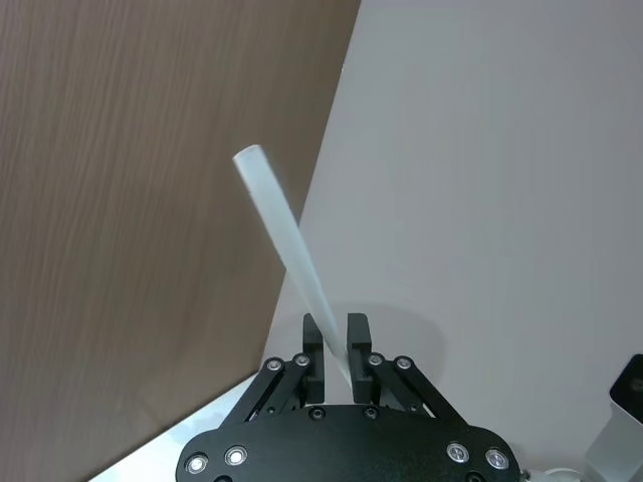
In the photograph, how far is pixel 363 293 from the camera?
75.9cm

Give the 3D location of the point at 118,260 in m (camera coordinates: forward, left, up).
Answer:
(0.411, 0.212, -0.018)

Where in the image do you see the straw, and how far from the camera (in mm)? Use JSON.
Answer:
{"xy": [279, 226], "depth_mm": 145}

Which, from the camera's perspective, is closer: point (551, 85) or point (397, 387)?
point (397, 387)

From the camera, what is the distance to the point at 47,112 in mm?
302

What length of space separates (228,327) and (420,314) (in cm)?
34.3

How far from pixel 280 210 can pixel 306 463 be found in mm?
83

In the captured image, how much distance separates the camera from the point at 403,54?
0.695m

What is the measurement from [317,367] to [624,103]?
67.9 centimetres

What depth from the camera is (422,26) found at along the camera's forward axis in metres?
0.680

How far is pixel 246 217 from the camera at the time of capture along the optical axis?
2.016ft

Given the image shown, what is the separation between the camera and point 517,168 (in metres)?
0.645

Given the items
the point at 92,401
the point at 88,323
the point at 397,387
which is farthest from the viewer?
the point at 92,401

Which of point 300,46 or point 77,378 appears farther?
point 300,46

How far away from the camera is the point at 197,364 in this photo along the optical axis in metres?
0.616

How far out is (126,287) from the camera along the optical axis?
433 mm

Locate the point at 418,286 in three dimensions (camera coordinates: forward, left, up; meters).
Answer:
(0.721, -0.178, -0.080)

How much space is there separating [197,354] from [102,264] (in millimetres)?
262
